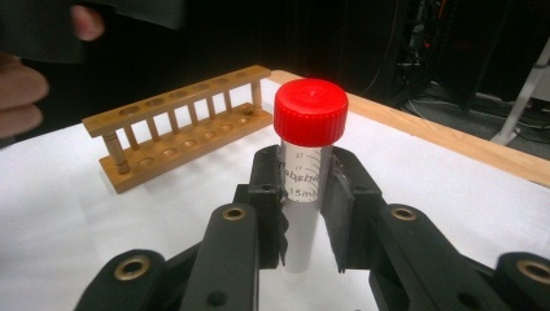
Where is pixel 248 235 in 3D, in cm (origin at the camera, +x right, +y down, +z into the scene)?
(-0.6, 1.7, 6.0)

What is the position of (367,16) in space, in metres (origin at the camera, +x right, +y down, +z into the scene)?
(0.451, -0.671, 1.355)

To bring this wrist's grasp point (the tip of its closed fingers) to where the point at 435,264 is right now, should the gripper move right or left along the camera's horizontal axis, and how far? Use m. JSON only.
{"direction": "right", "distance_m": 0.020}

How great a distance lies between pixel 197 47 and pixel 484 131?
1554mm

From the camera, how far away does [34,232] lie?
285 mm

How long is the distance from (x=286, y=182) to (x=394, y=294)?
0.125ft

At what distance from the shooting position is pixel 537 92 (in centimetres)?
127.9

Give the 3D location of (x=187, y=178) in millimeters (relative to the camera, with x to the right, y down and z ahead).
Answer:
(-107, 29, 346)

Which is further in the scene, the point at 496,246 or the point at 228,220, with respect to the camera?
the point at 496,246

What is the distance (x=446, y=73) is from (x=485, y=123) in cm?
38.9

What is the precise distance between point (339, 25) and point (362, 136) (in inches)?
49.15

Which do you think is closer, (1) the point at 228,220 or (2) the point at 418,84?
(1) the point at 228,220

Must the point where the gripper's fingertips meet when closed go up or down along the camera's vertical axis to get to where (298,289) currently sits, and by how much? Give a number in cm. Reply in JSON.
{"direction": "down", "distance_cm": 10.2}

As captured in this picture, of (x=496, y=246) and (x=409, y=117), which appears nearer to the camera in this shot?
(x=496, y=246)

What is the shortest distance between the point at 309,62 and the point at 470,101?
870 millimetres

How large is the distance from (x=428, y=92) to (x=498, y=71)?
39.2cm

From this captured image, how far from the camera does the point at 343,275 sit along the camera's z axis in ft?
0.769

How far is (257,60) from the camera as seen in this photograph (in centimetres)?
154.4

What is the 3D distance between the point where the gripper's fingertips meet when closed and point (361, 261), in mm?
43

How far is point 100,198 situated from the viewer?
1.057ft

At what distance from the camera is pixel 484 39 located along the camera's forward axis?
132.8 cm

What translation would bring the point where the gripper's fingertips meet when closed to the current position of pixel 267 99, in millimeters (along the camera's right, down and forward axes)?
(-21, -110, 411)

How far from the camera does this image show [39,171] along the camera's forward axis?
368 millimetres

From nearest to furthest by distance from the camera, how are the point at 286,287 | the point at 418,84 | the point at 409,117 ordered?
1. the point at 286,287
2. the point at 409,117
3. the point at 418,84

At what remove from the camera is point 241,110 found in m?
0.454

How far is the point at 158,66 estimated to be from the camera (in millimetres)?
1115

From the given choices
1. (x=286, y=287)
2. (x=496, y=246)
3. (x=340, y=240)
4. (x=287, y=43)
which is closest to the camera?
(x=340, y=240)
